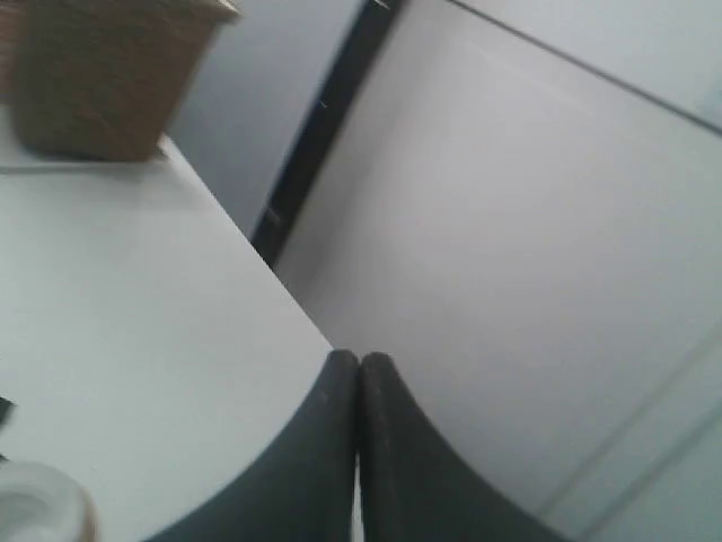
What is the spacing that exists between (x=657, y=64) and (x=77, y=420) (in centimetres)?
75.7

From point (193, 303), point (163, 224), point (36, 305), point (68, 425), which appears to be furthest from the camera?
point (163, 224)

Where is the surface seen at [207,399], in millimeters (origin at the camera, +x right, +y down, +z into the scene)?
(-127, 127, 466)

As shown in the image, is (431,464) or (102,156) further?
(102,156)

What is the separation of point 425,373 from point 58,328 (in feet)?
2.19

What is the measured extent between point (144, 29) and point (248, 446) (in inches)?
18.22

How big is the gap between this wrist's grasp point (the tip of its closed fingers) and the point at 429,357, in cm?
89.7

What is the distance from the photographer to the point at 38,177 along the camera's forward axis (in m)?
0.66

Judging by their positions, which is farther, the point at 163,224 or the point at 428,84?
the point at 428,84

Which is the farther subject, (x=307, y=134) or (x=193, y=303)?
(x=307, y=134)

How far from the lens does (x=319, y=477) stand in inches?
2.82

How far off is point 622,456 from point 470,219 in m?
0.40

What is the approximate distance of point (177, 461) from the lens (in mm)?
405

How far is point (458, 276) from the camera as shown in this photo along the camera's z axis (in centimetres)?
94.0

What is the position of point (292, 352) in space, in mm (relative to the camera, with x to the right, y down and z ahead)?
(-67, 107, 557)

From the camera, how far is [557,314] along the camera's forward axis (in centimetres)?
82.0

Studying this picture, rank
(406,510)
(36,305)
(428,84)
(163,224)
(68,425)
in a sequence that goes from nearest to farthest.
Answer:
(406,510) → (68,425) → (36,305) → (163,224) → (428,84)

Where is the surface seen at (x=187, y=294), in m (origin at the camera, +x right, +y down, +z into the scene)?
(-0.177, 0.049, 0.575)

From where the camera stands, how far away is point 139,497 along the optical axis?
14.61 inches

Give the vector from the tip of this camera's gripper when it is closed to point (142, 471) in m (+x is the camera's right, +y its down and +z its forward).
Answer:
(-0.149, 0.124, 0.268)

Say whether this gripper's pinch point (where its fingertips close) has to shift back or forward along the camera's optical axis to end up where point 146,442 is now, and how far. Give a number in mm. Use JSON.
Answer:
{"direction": "forward", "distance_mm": 289}

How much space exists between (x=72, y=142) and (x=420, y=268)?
579 millimetres

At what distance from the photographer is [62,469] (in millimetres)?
367

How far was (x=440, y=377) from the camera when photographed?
0.98 m

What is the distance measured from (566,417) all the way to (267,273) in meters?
0.49

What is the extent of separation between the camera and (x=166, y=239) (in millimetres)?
645

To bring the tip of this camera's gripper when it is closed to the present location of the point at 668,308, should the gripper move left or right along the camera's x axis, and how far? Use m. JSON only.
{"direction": "right", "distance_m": 0.394}
